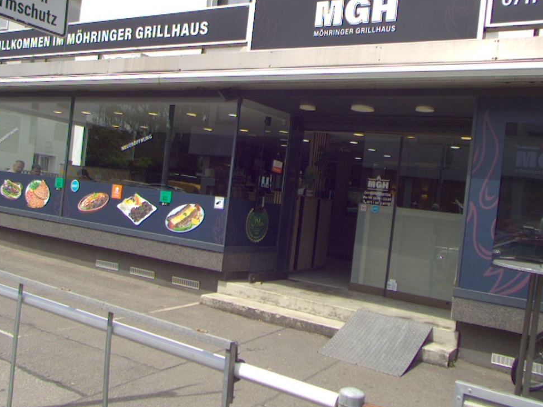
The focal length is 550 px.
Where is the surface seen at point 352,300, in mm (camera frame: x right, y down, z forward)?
(1014, 1170, 6898)

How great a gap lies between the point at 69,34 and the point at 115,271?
5365 mm

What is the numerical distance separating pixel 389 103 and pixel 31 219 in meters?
6.21

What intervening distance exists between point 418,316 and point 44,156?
17.9m

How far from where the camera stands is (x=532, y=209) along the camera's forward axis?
533 centimetres

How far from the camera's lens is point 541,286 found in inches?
181

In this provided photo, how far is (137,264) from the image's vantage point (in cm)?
800

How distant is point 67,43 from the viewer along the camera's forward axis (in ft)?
11.4

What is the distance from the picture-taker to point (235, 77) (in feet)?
21.8

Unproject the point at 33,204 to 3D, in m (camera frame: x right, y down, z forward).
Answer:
(-4.01, 0.03, 9.15)

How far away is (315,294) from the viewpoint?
7.05 meters

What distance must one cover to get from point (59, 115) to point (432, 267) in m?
8.57

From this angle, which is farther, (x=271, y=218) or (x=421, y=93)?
(x=271, y=218)

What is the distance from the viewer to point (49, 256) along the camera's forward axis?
29.7ft

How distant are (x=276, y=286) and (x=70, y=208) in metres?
3.70

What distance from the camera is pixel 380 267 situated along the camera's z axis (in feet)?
24.9

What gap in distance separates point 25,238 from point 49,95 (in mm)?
2386

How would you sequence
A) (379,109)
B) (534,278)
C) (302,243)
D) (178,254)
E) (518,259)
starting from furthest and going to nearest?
(302,243), (178,254), (379,109), (518,259), (534,278)

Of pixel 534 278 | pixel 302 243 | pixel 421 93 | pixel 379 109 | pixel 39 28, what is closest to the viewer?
pixel 39 28

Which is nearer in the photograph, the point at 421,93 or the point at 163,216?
the point at 421,93

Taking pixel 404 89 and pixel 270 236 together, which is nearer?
pixel 404 89

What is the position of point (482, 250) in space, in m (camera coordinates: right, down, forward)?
(2.09, 0.45, 5.50)

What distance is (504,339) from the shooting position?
17.8 ft
